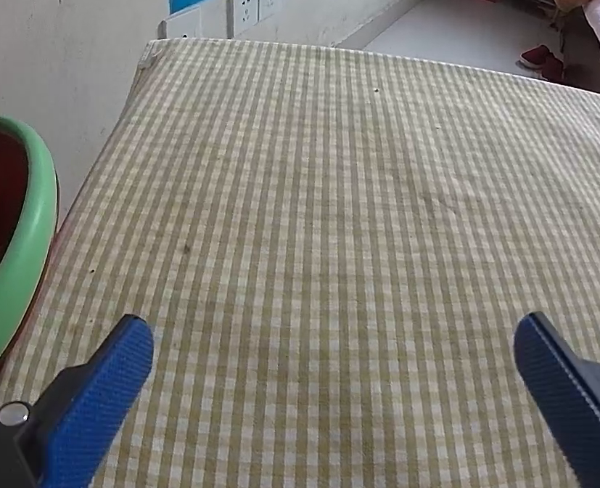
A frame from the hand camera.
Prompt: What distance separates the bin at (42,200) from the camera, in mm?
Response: It's 234 mm away.

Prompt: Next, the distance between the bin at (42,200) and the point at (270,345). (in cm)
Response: It comes to 15.7 cm.

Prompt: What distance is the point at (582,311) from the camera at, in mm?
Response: Approximately 247 mm.

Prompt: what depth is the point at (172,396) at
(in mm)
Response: Approximately 205 mm.

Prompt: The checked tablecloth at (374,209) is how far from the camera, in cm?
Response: It's roughly 29.6 cm from the lens.

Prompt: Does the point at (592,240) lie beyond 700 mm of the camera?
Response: no

